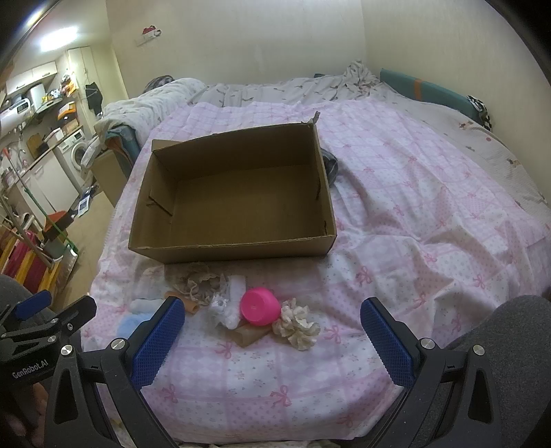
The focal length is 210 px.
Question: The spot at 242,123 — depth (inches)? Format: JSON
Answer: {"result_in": 28.6}

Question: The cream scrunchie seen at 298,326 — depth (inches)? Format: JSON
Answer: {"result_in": 8.2}

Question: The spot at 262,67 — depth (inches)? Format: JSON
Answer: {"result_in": 49.8}

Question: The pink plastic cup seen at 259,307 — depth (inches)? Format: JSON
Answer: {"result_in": 9.1}

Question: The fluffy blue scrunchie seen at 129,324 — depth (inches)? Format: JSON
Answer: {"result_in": 7.9}

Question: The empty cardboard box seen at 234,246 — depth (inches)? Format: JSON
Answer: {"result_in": 9.5}

